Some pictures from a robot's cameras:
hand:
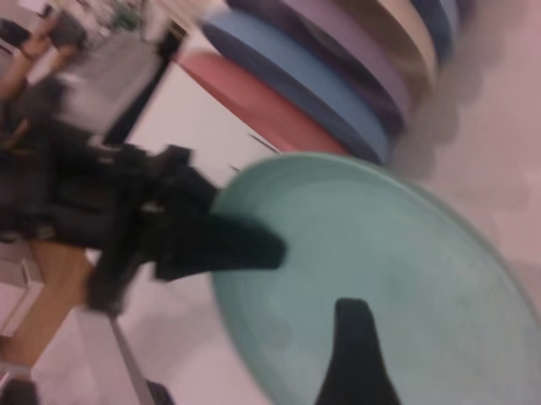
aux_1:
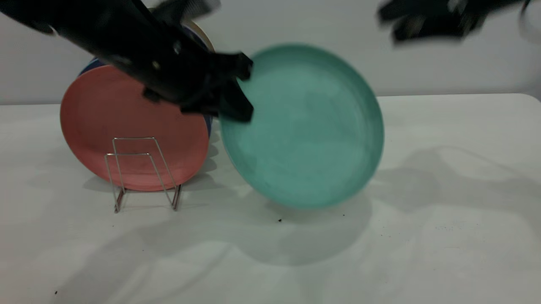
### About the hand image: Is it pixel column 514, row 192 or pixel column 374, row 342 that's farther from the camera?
pixel column 514, row 192

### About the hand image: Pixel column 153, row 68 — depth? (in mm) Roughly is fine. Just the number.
1626

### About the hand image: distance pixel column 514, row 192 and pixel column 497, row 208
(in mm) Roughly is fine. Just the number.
17

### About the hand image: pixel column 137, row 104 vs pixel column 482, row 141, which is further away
pixel column 137, row 104

